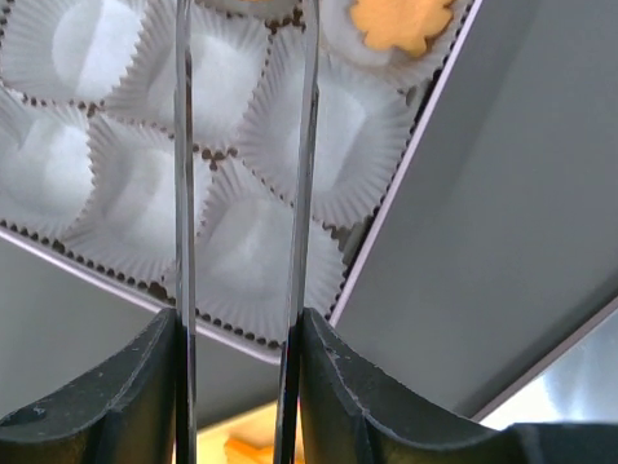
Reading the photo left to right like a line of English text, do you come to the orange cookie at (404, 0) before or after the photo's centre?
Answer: after
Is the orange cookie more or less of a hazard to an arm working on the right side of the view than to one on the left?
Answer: more
